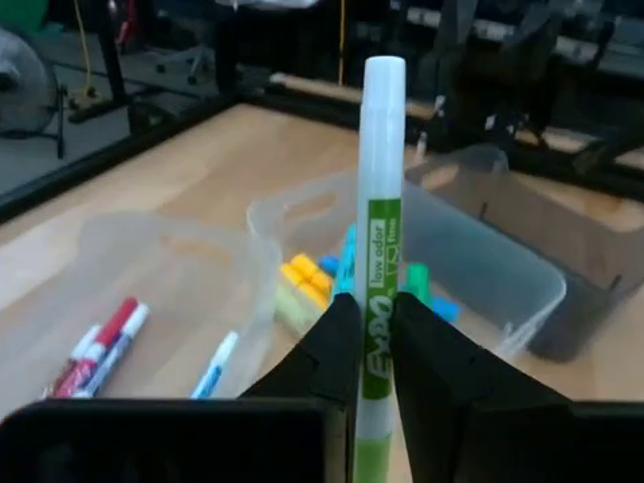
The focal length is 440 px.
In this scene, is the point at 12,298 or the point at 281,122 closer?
the point at 12,298

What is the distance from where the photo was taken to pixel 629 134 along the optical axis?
52.2 centimetres

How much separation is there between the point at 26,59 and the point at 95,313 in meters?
2.873

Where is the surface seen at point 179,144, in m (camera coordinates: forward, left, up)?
(0.592, 0.193, 0.132)

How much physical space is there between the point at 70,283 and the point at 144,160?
0.756ft

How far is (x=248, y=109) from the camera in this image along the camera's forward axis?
0.720 meters

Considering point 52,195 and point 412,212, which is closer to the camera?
point 412,212

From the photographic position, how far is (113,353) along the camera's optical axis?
298 millimetres

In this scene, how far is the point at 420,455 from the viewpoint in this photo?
0.081m

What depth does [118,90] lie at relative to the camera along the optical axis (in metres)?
3.313

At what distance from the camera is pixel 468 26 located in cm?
37.9

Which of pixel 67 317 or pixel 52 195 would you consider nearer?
pixel 67 317

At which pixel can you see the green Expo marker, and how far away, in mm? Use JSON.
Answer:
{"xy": [376, 255], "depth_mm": 98}

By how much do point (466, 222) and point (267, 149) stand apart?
0.345 meters

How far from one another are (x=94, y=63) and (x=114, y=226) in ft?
13.076

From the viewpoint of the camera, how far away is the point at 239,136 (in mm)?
632

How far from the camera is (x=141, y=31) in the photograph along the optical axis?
12.317ft

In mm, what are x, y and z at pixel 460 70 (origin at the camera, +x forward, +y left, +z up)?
(560, -180, 222)
